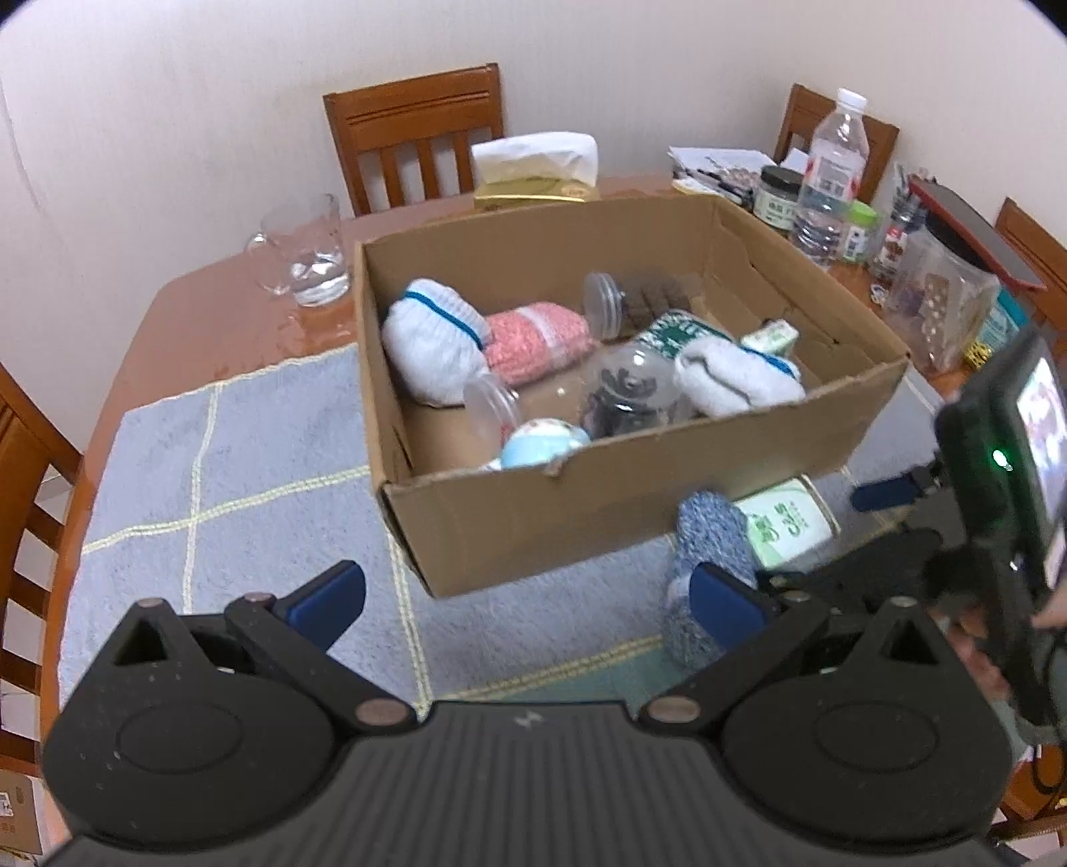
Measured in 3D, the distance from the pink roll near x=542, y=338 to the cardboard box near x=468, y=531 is 0.18 m.
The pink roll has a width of 0.08 m.
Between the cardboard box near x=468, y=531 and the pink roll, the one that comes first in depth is the cardboard box.
